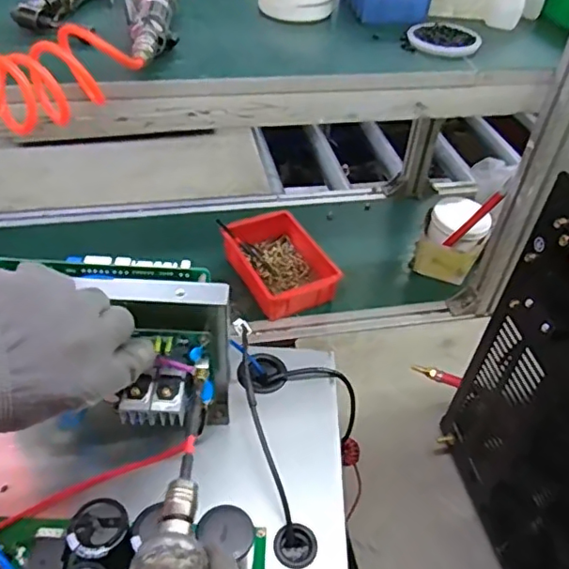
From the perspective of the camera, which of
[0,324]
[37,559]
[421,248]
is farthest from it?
[421,248]

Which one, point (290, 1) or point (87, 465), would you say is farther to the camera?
point (290, 1)

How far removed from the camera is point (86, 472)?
0.418 meters

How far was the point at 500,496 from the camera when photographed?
0.614 m

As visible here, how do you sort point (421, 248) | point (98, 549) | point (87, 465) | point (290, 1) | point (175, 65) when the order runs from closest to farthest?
point (98, 549) → point (87, 465) → point (175, 65) → point (290, 1) → point (421, 248)

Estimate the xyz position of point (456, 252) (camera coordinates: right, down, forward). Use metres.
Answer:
(0.289, -0.054, 0.945)

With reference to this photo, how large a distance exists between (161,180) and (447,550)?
2.897 ft

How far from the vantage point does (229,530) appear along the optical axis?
33.0cm

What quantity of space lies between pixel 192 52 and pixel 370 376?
1.638 ft

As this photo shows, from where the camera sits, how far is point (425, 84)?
2.165ft

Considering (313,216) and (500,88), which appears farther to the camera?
(313,216)

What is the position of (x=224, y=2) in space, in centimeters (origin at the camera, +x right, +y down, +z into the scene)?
(-8.5, -40.4, 80.7)

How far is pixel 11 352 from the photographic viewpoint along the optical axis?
0.278 m

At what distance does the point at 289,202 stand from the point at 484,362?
1.840 ft

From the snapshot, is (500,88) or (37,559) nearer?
(37,559)

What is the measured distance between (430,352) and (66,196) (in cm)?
78.7

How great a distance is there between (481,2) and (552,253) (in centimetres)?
44.5

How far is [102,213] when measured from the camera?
3.586 ft

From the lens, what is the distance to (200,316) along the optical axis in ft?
1.281

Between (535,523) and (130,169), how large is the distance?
3.276 ft

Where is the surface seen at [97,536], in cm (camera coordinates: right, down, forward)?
(-10.6, 14.3, 32.0)

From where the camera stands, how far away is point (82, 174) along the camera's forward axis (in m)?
1.181

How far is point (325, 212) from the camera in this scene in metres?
1.111
